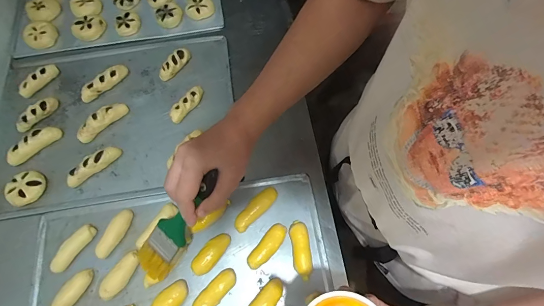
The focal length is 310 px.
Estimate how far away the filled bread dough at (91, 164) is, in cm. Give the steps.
Endpoints: (67, 184), (120, 148)
Real span ≈ 10.9 cm
Apparent span = √((120 − 67)² + (184 − 148)²) = 64 px
Distance from the camera = focal length × real span / apparent span = 310 × 10.9 / 64 = 52.8 cm
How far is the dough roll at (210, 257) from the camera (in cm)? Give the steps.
Endpoints: (226, 233), (194, 274)
Real span ≈ 7.8 cm
Apparent span = √((226 − 194)² + (274 − 233)²) = 52 px
Distance from the camera = focal length × real span / apparent span = 310 × 7.8 / 52 = 46.5 cm
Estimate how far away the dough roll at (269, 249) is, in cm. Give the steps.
Endpoints: (284, 225), (250, 268)
Real span ≈ 8.4 cm
Apparent span = √((284 − 250)² + (268 − 225)²) = 55 px
Distance from the camera = focal length × real span / apparent span = 310 × 8.4 / 55 = 47.3 cm
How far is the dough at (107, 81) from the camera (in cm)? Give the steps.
Endpoints: (81, 98), (127, 67)
Real span ≈ 10.8 cm
Apparent span = √((127 − 81)² + (98 − 67)²) = 55 px
Distance from the camera = focal length × real span / apparent span = 310 × 10.8 / 55 = 60.9 cm
